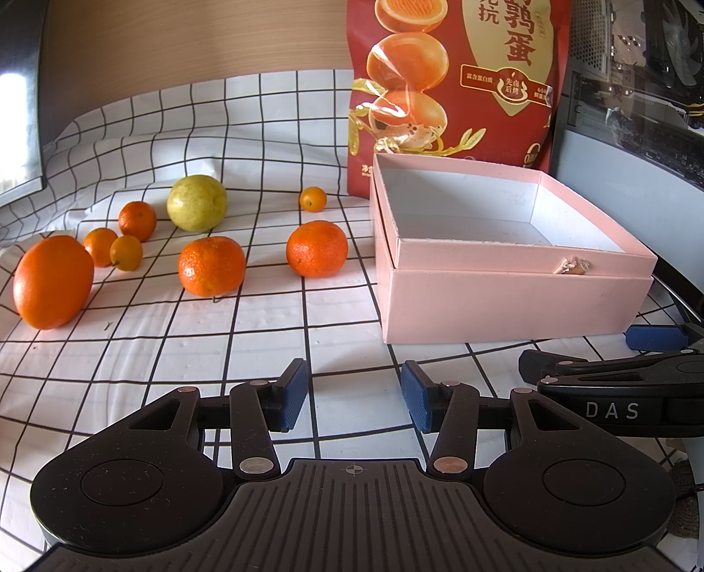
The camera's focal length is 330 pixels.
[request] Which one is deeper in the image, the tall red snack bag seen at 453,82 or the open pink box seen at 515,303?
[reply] The tall red snack bag.
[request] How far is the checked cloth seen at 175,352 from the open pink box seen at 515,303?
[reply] 20.7 cm.
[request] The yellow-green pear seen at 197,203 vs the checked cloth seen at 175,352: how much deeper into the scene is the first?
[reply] 10.7 cm.
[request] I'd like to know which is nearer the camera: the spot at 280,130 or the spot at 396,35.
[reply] The spot at 396,35.
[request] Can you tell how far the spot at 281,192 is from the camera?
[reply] 37.0 cm.
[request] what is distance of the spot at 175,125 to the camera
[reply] 36.1 cm.
